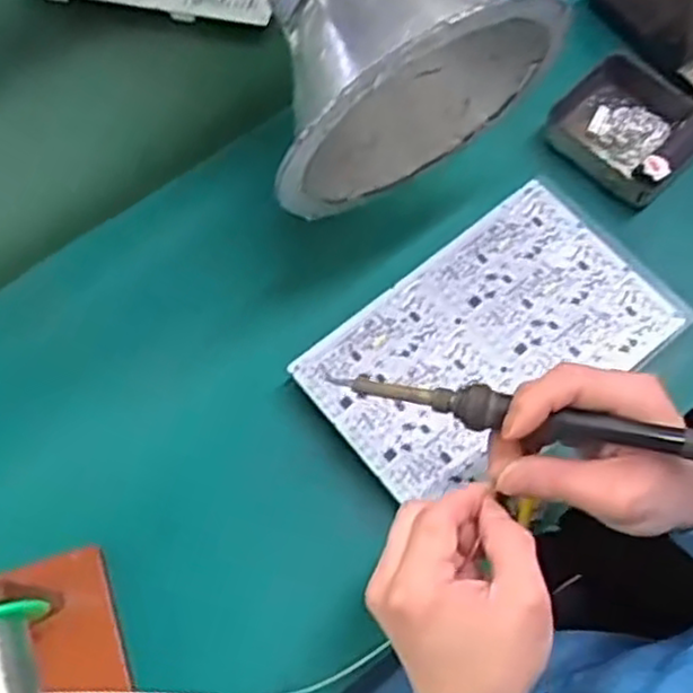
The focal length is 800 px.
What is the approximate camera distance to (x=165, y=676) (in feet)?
1.474

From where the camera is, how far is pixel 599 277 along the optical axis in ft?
1.647

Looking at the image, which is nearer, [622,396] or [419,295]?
[622,396]

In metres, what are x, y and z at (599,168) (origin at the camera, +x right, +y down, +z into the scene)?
(0.168, -0.117, 0.533)

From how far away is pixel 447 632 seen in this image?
13.44 inches

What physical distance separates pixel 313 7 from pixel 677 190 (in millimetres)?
287

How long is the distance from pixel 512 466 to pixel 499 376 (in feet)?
0.363

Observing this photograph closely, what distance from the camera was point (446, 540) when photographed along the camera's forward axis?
14.08 inches

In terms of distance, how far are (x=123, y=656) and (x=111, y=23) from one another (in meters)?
0.463

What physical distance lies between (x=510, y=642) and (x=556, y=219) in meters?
0.283

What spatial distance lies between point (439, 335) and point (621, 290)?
116 millimetres

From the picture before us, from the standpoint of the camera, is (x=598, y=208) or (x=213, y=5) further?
(x=213, y=5)

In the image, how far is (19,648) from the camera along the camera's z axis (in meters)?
0.395

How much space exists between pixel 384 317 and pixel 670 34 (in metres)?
0.313

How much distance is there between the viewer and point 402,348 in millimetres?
494

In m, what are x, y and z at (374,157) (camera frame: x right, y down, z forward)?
(0.017, -0.117, 0.504)

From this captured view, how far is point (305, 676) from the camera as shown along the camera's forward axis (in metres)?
0.451

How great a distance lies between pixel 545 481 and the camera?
0.381 m

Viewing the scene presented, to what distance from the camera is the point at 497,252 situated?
1.682 ft

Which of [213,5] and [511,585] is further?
[213,5]

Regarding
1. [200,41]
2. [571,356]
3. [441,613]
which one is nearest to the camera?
[441,613]

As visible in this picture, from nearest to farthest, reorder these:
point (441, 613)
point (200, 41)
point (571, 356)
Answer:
point (441, 613), point (571, 356), point (200, 41)

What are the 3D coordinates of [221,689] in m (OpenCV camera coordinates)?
(-0.071, 0.196, 0.449)
